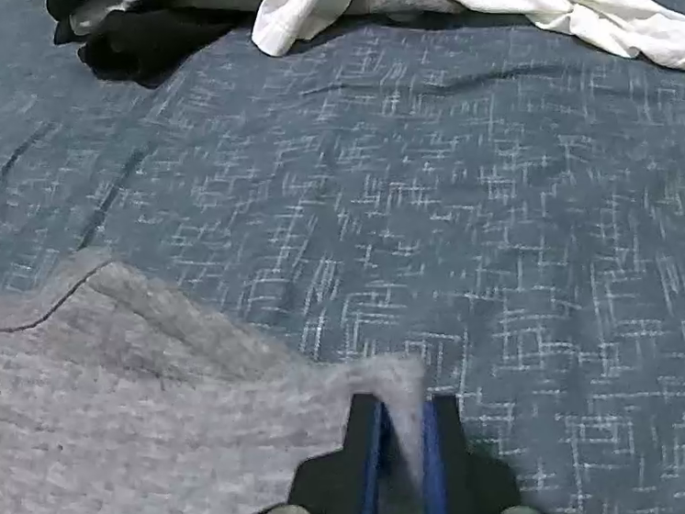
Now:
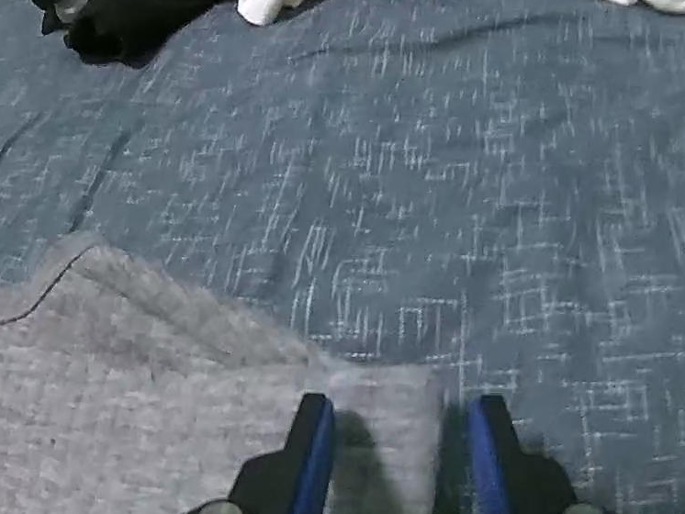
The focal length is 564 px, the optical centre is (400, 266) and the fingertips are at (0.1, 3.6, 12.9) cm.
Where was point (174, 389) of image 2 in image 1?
[184, 399]
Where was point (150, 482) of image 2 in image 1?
[159, 488]
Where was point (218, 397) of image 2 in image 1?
[230, 406]
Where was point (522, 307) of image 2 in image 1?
[520, 344]
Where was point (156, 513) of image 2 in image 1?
out of view
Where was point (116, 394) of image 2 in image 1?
[125, 402]
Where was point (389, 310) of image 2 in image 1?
[396, 343]
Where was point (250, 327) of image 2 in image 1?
[263, 351]
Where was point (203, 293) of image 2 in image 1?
[218, 316]
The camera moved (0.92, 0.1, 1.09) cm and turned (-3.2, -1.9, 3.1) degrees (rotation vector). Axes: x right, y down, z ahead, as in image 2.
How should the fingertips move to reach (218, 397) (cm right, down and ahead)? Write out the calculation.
Same point in image 1: (230, 406)
Lens distortion: small
Corrected for the turn = (230, 406) rotated by (3.2, 1.9, -3.1) degrees = (259, 380)
Parallax in x = 259 - 218 = 41 px
Pixels from centre = 259 - 400 = -141 px
Depth = (focal length * move right - pixels from centre * move ahead) / parallax = (564 * 0.92 - (-141) * 1.09) / 41 = (518.88 - (-153.69)) / 41 = 672.57 / 41 = 16.4 cm
Right of the camera ~ -5.6 cm
Down from the camera ~ 4.1 cm
Offset = (right, down, depth) - fingertips = (-5.6, 4.1, 16.4) - (0.1, 3.6, 12.9) = (-5.7, 0.5, 3.5) cm
Between the fingers? no
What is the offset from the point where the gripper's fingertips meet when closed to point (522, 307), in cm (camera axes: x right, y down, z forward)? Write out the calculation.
Same point in image 1: (520, 344)
Lens distortion: small
Corrected for the turn = (520, 344) rotated by (3.2, 1.9, -3.1) degrees = (542, 305)
Parallax in x = 542 - 522 = 20 px
Pixels from centre = 542 - 400 = 142 px
Depth = (focal length * move right - pixels from centre * move ahead) / parallax = (564 * 0.92 - 142 * 1.09) / 20 = (518.88 - 154.78) / 20 = 364.1 / 20 = 18.2 cm
Right of the camera = (x - centre x) * depth / focal length = (522 - 400) * 18.2 / 564 = 3.9 cm
Down from the camera = (y - centre y) * depth / focal length = (307 - 266) * 18.2 / 564 = 1.3 cm
Offset = (right, down, depth) - fingertips = (3.9, 1.3, 18.2) - (0.1, 3.6, 12.9) = (3.8, -2.3, 5.3) cm
Between the fingers? no
